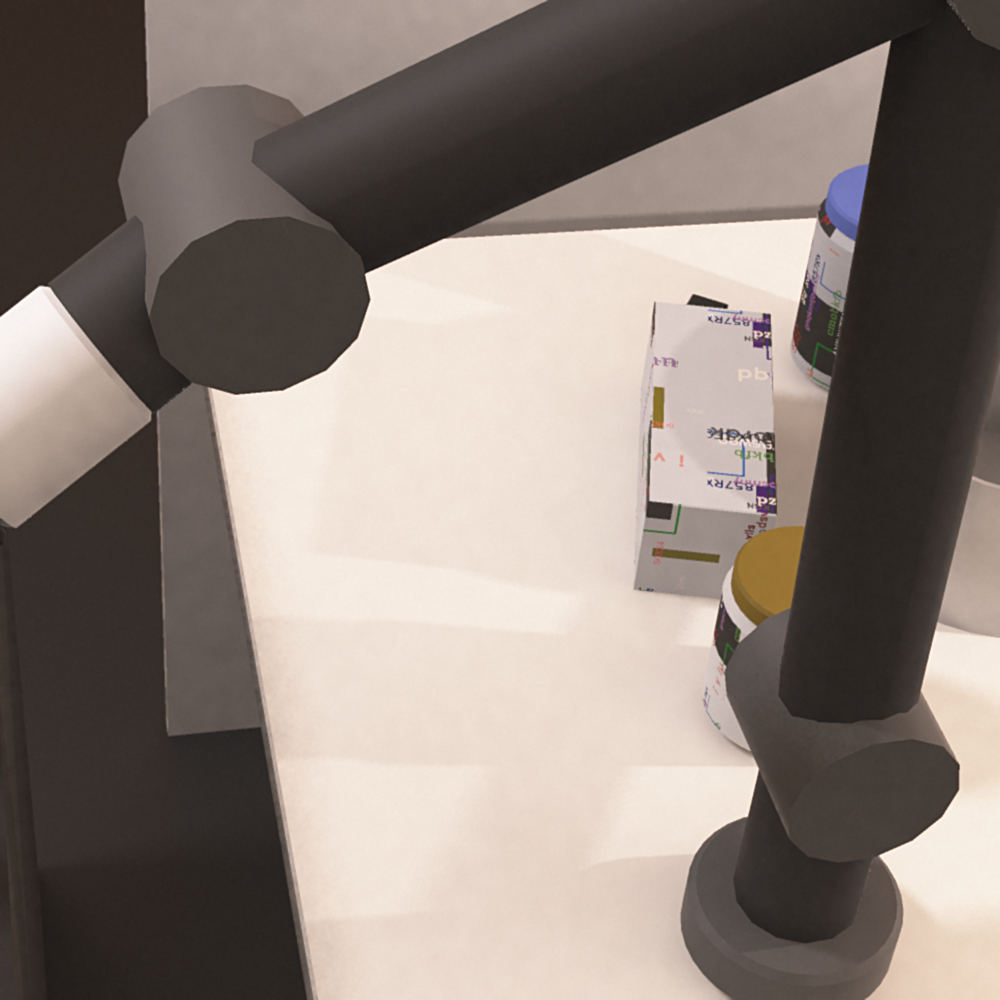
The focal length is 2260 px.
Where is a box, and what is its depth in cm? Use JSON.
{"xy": [703, 446], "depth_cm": 135.2}
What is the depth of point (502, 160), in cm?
82.4
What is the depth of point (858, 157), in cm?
183.6
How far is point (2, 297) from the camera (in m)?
2.608
